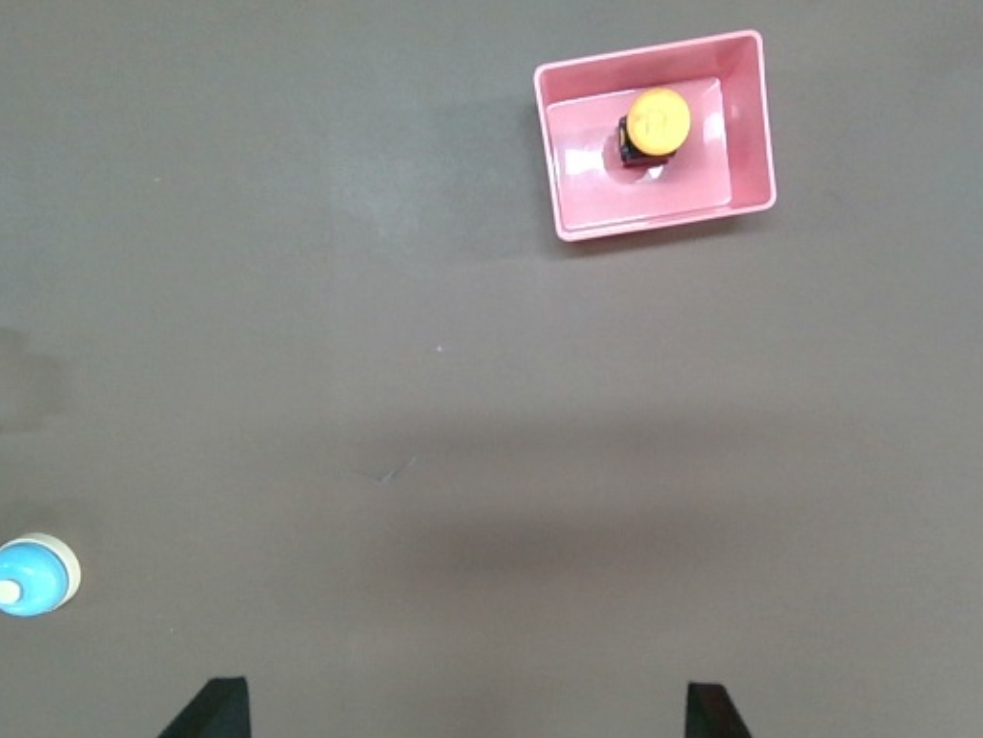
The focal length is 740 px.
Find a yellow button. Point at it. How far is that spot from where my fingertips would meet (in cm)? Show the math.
Where the fingertips would meet: pixel (475, 702), depth ≈ 16.4 cm
Yellow button: pixel (654, 121), depth ≈ 45.6 cm
Forward = object depth - fingertip depth = 45.6 - 16.4 = 29.2 cm
Right of the fingertips ≈ 9.1 cm
Down from the fingertips ≈ -25.1 cm
Distance = √(forward² + right² + down²) = √(29.2² + 9.1² + (-25.1)²) = 39.6 cm
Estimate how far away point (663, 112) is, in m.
0.46
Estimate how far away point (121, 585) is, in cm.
60.0
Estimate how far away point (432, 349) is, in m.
0.56
